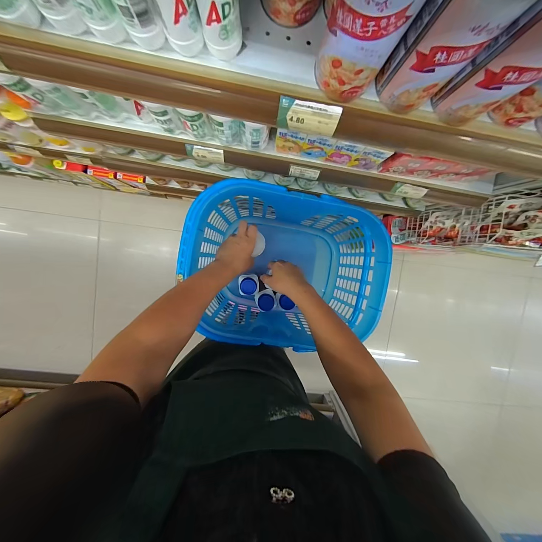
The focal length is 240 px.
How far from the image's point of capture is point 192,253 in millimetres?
450

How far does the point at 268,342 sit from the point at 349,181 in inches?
15.35

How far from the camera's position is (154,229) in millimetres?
1413

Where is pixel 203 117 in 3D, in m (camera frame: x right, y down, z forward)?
(-0.107, -0.245, 0.385)

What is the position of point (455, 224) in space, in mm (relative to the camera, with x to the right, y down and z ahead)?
(603, -151, 771)

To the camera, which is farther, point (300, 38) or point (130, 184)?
point (130, 184)

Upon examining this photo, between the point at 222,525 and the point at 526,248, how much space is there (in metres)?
0.794

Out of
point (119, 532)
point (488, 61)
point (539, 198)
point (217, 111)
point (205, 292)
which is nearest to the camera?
point (119, 532)

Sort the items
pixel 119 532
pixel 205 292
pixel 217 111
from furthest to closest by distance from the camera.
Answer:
pixel 205 292, pixel 217 111, pixel 119 532

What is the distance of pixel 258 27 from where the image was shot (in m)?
0.256

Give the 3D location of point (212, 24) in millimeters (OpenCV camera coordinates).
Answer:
(-52, -218, 213)

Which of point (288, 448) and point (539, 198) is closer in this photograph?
point (288, 448)

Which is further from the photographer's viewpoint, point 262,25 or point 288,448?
point 262,25

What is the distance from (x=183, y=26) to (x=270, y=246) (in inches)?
21.33

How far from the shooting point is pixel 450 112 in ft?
0.849

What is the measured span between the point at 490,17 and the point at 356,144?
0.220 metres

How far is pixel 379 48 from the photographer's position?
0.649 feet

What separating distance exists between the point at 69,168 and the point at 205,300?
31.80 inches

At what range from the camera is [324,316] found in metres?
0.421

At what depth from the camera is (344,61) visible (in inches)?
8.53

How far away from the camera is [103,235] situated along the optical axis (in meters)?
1.215

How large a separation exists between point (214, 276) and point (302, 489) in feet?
1.038

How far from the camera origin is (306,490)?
0.640ft
